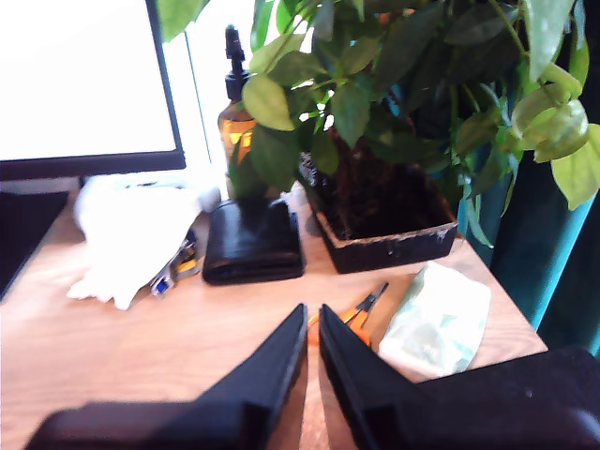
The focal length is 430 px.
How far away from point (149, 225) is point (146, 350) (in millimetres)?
115

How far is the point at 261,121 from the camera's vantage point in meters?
0.331

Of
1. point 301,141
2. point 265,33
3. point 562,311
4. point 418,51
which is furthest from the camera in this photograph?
point 562,311

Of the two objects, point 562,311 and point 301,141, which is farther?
point 562,311

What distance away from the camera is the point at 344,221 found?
0.445 metres

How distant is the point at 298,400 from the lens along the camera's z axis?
107 millimetres

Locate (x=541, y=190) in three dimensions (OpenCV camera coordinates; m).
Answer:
(0.298, -0.043, 0.543)

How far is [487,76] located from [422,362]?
214mm

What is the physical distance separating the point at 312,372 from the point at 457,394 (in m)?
0.103

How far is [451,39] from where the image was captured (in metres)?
0.279

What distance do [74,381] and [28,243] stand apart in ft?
0.667

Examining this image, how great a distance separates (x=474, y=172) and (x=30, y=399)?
44.0 centimetres

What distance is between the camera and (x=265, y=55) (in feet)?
1.078

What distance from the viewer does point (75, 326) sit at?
14.63 inches

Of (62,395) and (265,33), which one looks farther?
(265,33)

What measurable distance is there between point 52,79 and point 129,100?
5.4 centimetres

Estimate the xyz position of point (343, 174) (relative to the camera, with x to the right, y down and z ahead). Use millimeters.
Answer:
(39, -51, 437)

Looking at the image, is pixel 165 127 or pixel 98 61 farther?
pixel 165 127

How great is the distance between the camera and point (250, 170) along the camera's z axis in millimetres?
451

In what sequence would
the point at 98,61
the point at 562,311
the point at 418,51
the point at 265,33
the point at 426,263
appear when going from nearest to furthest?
the point at 418,51 < the point at 98,61 < the point at 426,263 < the point at 265,33 < the point at 562,311

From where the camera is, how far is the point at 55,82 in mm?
313

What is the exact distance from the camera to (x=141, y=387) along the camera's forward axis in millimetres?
321

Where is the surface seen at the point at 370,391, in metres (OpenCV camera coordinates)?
(0.012, 0.032, 0.082)
